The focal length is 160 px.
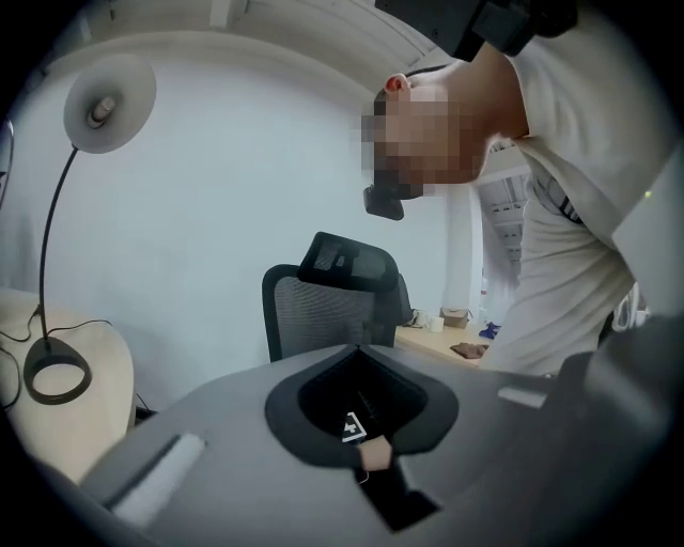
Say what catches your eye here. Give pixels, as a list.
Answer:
- desk lamp [108,103]

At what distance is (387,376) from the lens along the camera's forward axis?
0.076 metres
